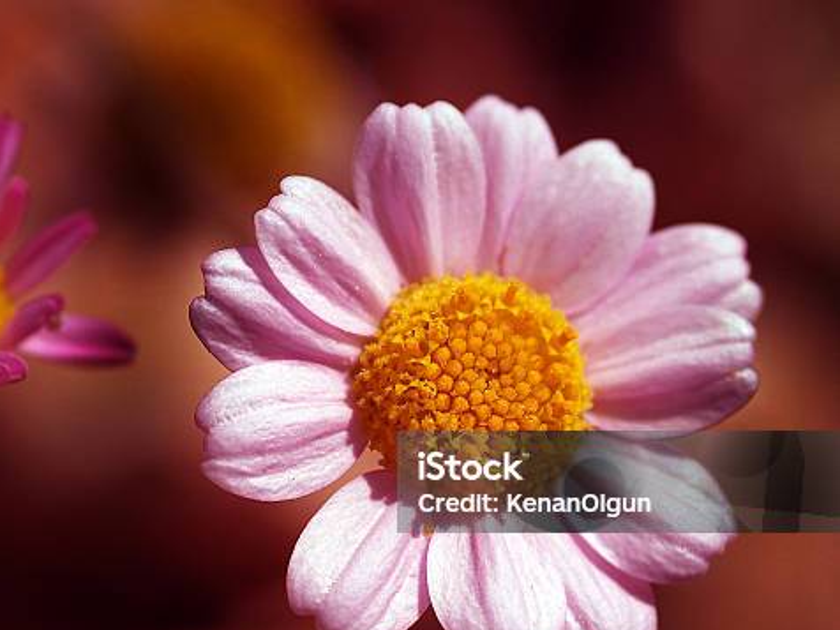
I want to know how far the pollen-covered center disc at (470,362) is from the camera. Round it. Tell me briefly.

About 11 centimeters.

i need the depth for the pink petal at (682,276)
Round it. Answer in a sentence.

The pink petal at (682,276) sits about 12 centimeters away.

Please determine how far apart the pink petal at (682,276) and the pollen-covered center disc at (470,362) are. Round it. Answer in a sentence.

The distance is about 2 centimeters.

